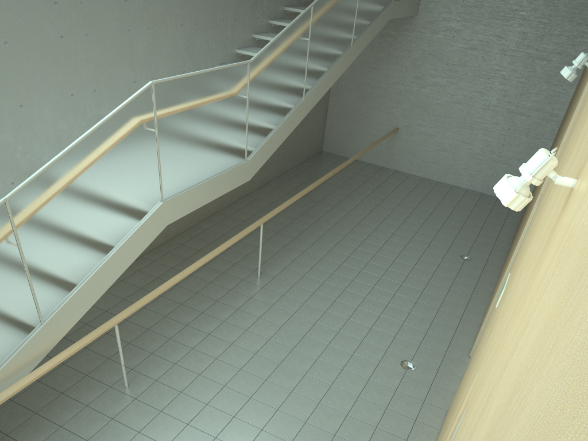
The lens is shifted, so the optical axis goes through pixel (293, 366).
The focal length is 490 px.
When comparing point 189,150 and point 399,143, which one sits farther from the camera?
point 399,143

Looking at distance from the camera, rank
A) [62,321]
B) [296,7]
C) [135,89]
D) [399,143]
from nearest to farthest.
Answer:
[62,321], [135,89], [296,7], [399,143]

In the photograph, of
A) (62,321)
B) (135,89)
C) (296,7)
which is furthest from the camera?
(296,7)

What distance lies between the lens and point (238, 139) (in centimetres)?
542

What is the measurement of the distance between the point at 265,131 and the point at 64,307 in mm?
3350

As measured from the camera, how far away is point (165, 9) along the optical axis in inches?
228

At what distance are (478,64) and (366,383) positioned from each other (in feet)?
24.4

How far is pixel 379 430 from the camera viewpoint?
16.1ft

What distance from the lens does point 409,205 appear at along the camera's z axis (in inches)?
372

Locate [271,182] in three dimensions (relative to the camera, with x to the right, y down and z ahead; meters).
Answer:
(-0.45, -3.66, 9.68)

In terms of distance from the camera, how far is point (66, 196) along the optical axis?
3652 millimetres

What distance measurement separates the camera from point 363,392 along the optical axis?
210 inches

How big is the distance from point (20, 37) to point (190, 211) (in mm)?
2073

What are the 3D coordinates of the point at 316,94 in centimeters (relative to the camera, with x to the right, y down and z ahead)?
(30, -371, 665)

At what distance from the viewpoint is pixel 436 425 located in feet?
16.6

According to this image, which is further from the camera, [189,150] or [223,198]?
[223,198]

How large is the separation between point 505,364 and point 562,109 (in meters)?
9.97

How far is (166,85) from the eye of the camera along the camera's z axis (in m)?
4.15

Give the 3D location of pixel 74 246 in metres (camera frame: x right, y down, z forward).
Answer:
(-1.75, -0.96, 3.90)

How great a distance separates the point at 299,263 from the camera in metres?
7.33

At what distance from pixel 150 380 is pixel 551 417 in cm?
492

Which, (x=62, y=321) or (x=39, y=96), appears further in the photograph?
(x=39, y=96)

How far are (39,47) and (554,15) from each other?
8327 millimetres
